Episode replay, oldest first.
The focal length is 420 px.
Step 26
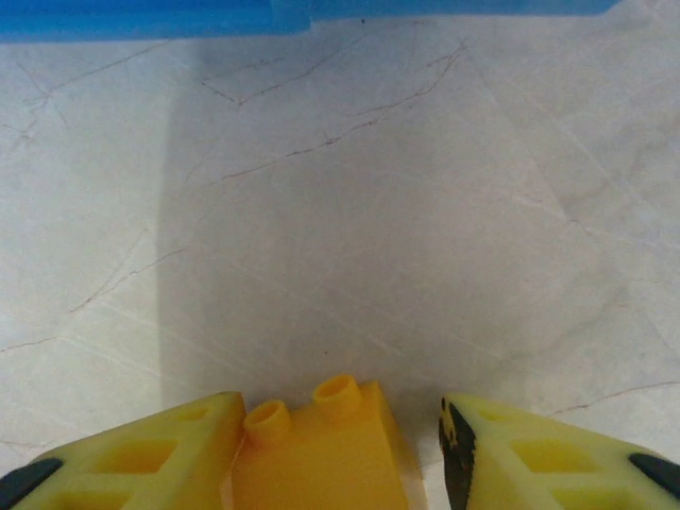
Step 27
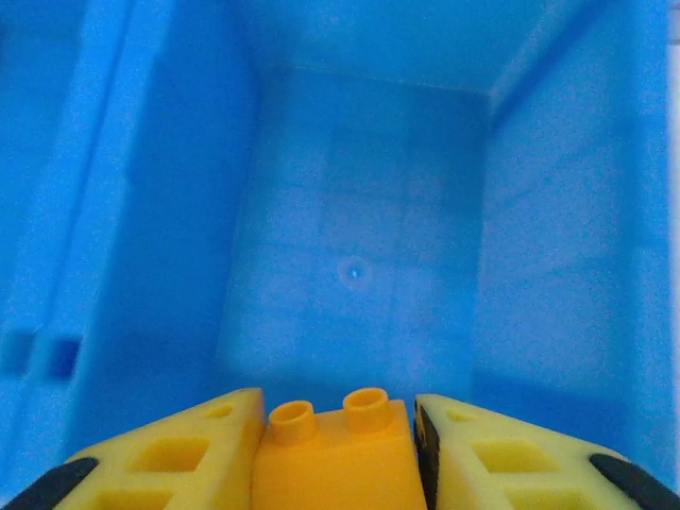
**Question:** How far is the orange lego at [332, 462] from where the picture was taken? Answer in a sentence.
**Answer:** In this image, the depth of the orange lego at [332, 462] is roughly 2.8 inches.

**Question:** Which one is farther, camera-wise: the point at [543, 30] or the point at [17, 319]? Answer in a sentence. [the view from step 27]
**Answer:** Of the point at [543, 30] and the point at [17, 319], the more remote from the camera is the point at [543, 30].

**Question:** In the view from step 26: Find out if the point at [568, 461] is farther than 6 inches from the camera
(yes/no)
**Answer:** no

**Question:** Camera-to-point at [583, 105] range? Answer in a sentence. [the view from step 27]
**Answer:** The point at [583, 105] lies at roughly 5.5 inches from the camera.

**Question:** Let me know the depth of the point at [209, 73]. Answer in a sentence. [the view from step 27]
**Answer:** The distance from the camera to the point at [209, 73] is 6.1 inches.

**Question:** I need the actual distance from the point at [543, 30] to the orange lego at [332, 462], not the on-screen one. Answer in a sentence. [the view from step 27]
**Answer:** The Euclidean distance from the point at [543, 30] to the orange lego at [332, 462] measures 7.4 inches.

